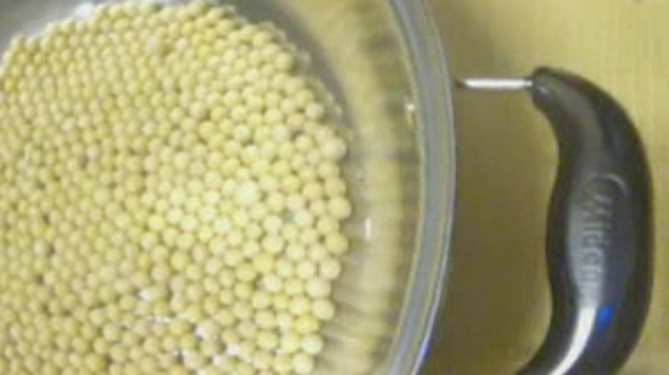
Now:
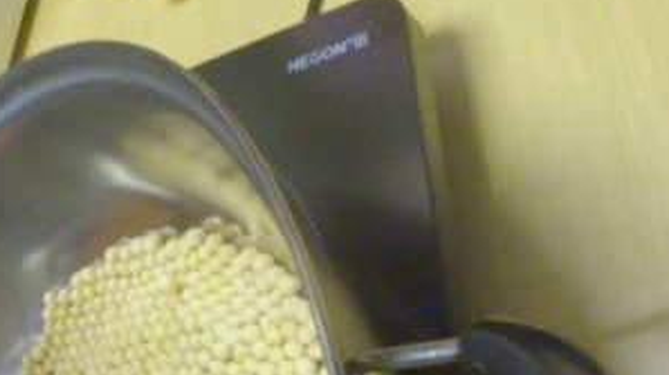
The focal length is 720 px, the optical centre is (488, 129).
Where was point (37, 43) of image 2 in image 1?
out of view
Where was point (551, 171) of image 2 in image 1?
out of view
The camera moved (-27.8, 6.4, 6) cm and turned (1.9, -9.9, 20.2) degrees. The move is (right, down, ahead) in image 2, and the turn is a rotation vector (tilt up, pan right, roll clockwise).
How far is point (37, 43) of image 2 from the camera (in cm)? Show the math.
Match in image 1: out of view, so can't triangulate
Depth ~ 40.7 cm
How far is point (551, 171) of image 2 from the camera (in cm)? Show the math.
Match in image 1: out of view, so can't triangulate
Depth ~ 25.6 cm
